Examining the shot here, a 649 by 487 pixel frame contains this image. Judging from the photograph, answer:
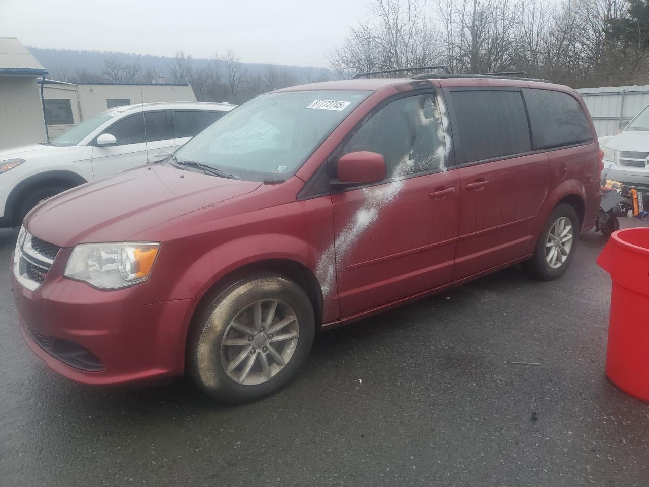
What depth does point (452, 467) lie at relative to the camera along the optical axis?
7.94ft

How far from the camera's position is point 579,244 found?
20.8 feet

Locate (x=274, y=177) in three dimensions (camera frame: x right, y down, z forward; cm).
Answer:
(-29, -39, 301)

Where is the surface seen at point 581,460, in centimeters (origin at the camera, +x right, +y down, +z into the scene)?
(124, 105, 246)

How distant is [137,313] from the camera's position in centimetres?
245

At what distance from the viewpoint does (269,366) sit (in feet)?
9.79

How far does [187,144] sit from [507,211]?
2.62 metres

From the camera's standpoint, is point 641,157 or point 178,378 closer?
point 178,378

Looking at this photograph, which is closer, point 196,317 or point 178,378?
point 196,317

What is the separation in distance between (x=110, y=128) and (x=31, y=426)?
17.0ft

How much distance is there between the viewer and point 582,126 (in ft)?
15.9

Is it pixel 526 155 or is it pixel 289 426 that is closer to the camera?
pixel 289 426

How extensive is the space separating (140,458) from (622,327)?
8.92 ft

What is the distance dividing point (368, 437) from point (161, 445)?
3.46 ft

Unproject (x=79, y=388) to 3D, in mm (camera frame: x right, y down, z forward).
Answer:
(-1486, 880, 3098)

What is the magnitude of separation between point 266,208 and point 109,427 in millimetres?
1441

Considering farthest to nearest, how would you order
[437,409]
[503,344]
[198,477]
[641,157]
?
[641,157] → [503,344] → [437,409] → [198,477]

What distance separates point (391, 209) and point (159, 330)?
161 centimetres

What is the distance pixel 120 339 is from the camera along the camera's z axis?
2.45 m

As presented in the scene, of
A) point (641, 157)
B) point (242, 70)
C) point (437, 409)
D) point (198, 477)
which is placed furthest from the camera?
point (242, 70)

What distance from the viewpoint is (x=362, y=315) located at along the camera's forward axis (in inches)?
134

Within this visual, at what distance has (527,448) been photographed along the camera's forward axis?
2.54 metres

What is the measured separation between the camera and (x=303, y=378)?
322 centimetres
